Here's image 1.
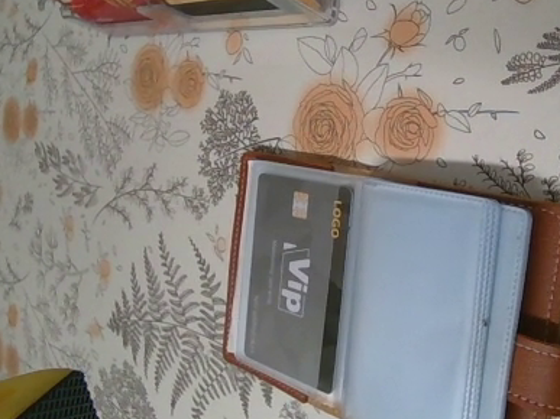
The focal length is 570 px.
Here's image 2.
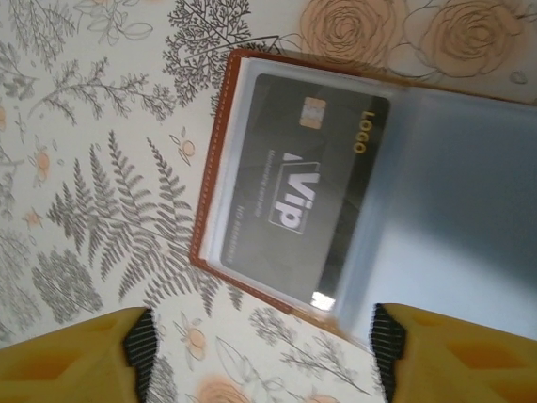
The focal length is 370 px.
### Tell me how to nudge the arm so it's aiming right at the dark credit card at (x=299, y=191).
Right 1.5 cm and up 0.7 cm

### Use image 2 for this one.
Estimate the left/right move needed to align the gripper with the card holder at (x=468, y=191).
Right 6.5 cm

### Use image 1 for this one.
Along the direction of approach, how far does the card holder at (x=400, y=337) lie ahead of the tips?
9.0 cm

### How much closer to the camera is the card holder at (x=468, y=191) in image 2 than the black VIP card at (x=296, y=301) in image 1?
12.6 cm

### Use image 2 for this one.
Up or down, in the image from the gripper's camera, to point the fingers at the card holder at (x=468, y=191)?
Up

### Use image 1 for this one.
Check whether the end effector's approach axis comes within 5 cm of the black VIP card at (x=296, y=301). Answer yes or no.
No

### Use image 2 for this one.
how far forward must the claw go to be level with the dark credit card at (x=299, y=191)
6.1 cm

